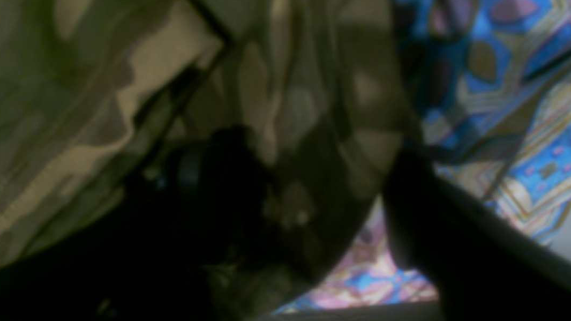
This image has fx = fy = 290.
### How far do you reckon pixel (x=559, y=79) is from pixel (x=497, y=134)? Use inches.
The distance is about 1.0 inches.

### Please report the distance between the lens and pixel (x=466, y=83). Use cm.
The camera is 10.1 centimeters from pixel (x=466, y=83).

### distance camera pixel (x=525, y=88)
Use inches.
4.0 inches, roughly.

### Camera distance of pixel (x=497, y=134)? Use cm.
Maybe 11.2 centimeters.

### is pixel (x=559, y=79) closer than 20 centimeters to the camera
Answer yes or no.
yes

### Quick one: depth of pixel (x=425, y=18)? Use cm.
8.9 centimeters, roughly.

